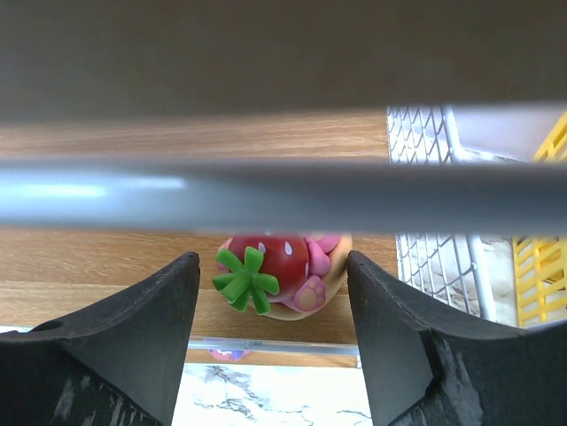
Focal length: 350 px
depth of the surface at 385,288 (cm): 10.0
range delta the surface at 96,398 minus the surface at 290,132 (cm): -13.3
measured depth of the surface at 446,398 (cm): 6.2
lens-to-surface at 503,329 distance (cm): 6.8
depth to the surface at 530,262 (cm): 36.1
